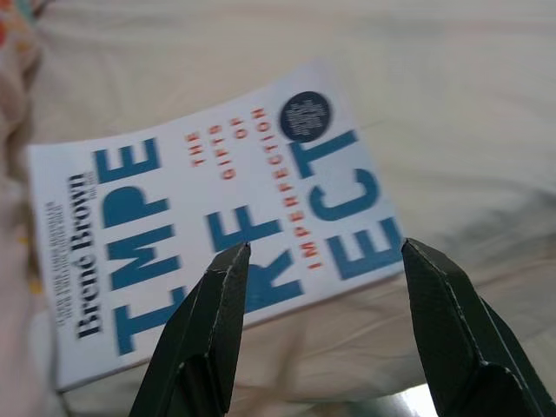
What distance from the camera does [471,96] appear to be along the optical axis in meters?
0.26

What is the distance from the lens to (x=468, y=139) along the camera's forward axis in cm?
23.7

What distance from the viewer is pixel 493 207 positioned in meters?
0.21

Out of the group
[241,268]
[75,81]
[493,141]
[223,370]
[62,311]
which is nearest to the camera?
[223,370]

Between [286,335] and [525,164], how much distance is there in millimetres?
184

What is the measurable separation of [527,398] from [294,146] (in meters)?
0.17

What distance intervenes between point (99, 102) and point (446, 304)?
307mm

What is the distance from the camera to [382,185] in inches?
7.83

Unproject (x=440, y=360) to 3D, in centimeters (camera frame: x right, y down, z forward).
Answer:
(3.6, 3.4, 8.0)

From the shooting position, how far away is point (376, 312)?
21.4cm

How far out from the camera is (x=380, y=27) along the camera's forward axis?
0.31 m

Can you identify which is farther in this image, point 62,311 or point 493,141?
point 493,141

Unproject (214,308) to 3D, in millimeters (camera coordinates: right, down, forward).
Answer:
(-15, 23, 79)

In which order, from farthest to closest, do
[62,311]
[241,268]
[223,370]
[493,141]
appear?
[493,141] → [62,311] → [241,268] → [223,370]

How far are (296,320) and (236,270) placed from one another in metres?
0.11

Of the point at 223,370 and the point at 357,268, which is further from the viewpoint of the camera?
the point at 357,268

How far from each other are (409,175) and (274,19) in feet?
0.69

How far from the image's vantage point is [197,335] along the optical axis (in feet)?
0.24

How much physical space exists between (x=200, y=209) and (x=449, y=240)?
14.7 cm

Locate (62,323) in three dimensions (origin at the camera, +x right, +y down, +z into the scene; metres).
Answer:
(-0.114, 0.060, 0.183)

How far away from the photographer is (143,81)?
0.998 ft

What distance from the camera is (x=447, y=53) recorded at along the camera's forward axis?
283 mm

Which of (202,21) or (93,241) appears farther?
(202,21)
